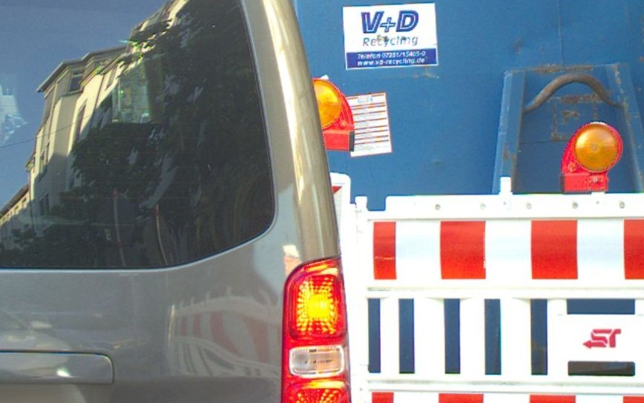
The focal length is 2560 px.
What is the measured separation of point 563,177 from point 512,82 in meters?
0.52

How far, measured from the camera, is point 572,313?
12389 millimetres

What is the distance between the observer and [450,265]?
10.9m

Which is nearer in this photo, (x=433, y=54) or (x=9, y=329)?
(x=9, y=329)

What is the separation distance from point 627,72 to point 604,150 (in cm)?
39

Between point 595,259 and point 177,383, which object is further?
point 595,259

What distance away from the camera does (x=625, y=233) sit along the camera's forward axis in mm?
10707

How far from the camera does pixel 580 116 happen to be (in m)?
12.3

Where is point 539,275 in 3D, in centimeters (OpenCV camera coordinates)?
(91, 31, 1083)

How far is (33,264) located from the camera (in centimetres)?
500

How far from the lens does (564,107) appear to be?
12.1m

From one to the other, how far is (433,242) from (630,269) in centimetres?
85

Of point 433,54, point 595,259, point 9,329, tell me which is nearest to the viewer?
point 9,329

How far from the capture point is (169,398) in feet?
16.3

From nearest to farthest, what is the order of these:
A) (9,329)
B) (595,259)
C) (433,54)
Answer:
1. (9,329)
2. (595,259)
3. (433,54)

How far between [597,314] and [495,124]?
1.05 meters

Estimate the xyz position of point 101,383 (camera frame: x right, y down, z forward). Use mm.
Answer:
(-428, 351, 4946)

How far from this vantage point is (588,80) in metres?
12.3

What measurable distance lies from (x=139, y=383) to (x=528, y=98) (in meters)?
7.43

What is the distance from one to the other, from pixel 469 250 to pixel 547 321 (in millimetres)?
1568

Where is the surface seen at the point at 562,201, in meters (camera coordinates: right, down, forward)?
(1.16, 0.00, 12.35)

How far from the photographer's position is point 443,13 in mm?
12238
